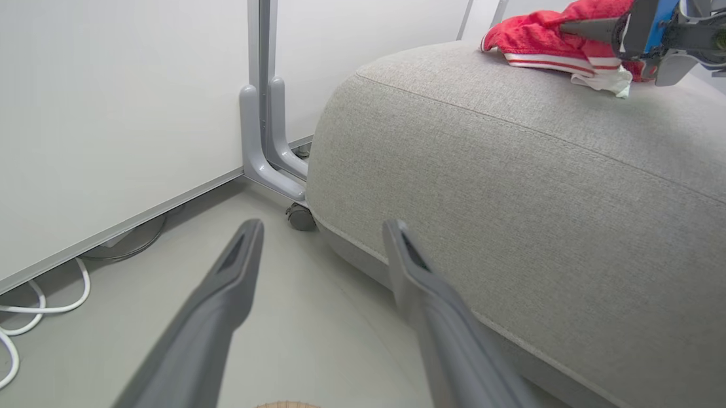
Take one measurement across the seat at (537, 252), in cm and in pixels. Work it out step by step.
True span ~ 33.5 cm
Edges: (521, 366), (564, 76)
Span in the image = sqrt((564 - 521)**2 + (366 - 76)**2) = 293 px
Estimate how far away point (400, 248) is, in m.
0.083
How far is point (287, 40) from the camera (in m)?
0.613
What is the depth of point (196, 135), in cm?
53.3
